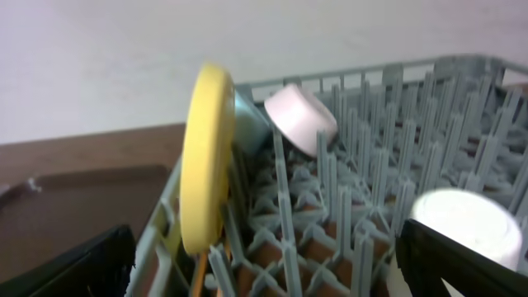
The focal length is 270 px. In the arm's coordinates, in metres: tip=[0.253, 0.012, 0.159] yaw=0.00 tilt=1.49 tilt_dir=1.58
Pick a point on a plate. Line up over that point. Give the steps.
Plate: at (206, 157)
Spot straight below the gripper: below the image
Gap right in the image ≈ -0.041 m
Gap up in the image ≈ 0.091 m
Image right, in the arm's axes = (cos(yaw), sin(yaw)) = (cos(0.00), sin(0.00)) = (1.000, 0.000)
Image up, in the arm's axes = (-sin(yaw), cos(yaw)) = (0.000, 1.000)
Move = gap right × image right + gap up × image up = -0.041 × (1.000, 0.000) + 0.091 × (0.000, 1.000) = (-0.041, 0.091) m
Goal = tip + move = (0.253, 0.012) + (-0.041, 0.091) = (0.212, 0.103) m
Distance to move = √((-0.041)² + 0.091²) = 0.100 m
Already lined up (within 0.02 m)? 0.100 ≥ 0.02, so no
